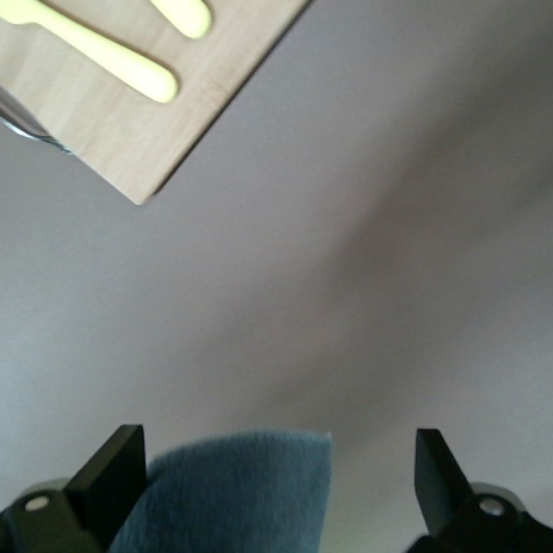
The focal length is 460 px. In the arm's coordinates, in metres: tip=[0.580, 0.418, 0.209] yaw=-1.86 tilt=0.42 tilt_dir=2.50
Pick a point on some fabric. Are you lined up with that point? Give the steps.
Fabric: at (248, 492)
Going straight down, the gripper lands at: (283, 436)
Error right in the image ~ -0.008 m
Error up in the image ~ -0.007 m
Image right, in the arm's axes = (cos(yaw), sin(yaw)) = (cos(-1.86), sin(-1.86)) = (-0.285, -0.958)
Image up, in the arm's axes = (-sin(yaw), cos(yaw)) = (0.958, -0.285)
Move = error right * image right + error up * image up = -0.008 * (-0.285, -0.958) + (-0.007) * (0.958, -0.285) = (-0.004, 0.010) m
Goal = tip + move = (0.580, 0.418) + (-0.004, 0.010) = (0.576, 0.428) m
Length of the move = sqrt((-0.004)**2 + 0.010**2) = 0.011 m
Lined up (within 0.02 m)? 0.011 < 0.02, so yes
